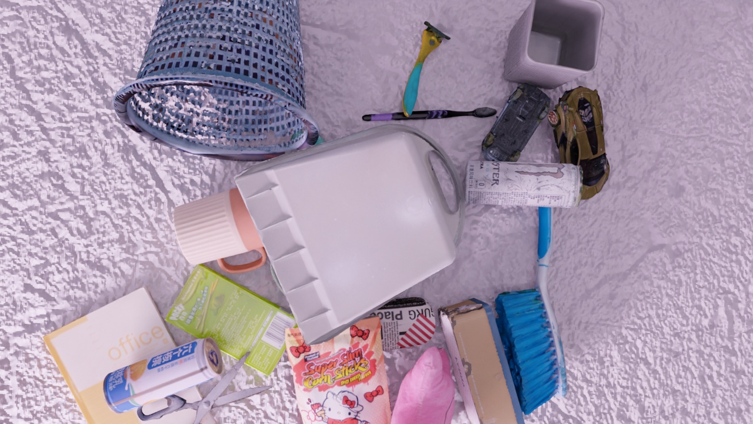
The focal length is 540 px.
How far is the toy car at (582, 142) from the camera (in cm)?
73.4
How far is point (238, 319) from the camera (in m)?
0.70
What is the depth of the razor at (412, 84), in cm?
73.9
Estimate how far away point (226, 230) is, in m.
0.65
